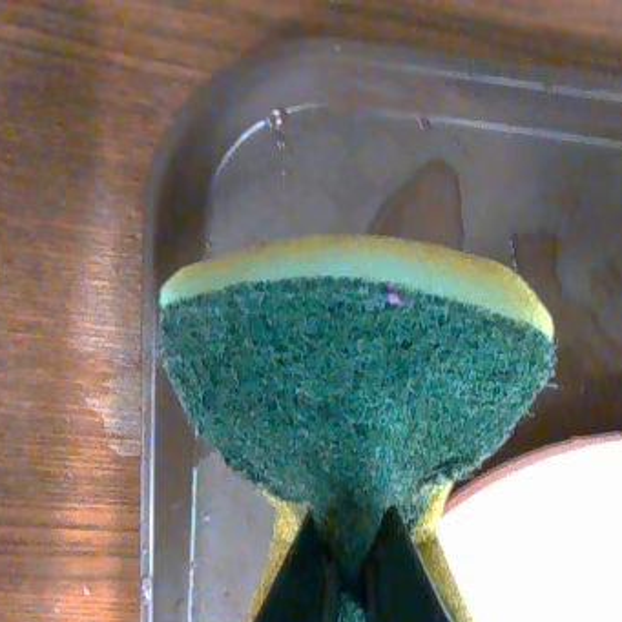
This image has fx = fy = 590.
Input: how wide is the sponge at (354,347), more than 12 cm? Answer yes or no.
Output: no
